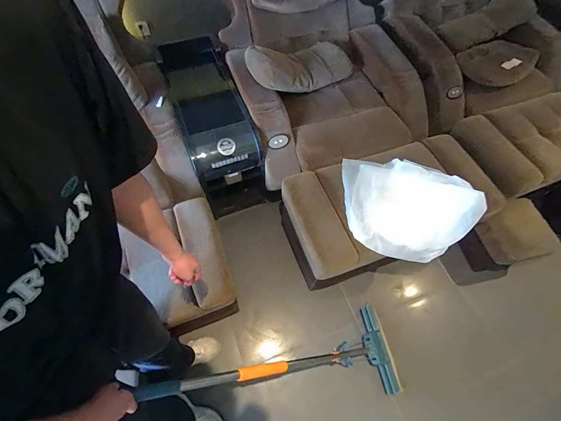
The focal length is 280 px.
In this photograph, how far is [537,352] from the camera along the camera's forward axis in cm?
142.8

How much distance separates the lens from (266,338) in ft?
4.407

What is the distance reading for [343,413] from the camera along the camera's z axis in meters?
1.397

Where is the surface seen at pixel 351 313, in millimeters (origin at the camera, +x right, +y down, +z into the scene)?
(357, 515, 1413)

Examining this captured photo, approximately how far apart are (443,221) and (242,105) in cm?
103.2

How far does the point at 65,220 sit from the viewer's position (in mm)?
283

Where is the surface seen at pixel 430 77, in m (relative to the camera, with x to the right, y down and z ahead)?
(0.793, -0.704, 1.488)

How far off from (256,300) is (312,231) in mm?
531

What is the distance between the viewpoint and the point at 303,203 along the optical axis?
1.241m

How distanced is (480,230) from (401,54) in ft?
3.308

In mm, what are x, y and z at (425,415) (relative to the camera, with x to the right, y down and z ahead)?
(699, 991, 1359)

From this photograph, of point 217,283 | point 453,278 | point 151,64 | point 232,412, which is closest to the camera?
point 217,283

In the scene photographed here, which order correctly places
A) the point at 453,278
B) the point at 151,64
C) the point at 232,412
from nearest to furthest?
the point at 232,412
the point at 151,64
the point at 453,278

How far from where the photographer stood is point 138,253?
3.490 ft

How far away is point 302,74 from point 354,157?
0.477 m

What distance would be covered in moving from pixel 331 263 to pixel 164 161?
32.73 inches

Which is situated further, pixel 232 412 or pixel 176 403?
pixel 232 412

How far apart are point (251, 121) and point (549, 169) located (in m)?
1.485

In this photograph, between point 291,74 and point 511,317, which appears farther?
point 511,317

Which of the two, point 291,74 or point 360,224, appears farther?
point 291,74

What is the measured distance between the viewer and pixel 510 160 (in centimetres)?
138.0

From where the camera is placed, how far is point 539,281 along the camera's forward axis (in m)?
1.435

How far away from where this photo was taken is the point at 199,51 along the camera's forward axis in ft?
4.865
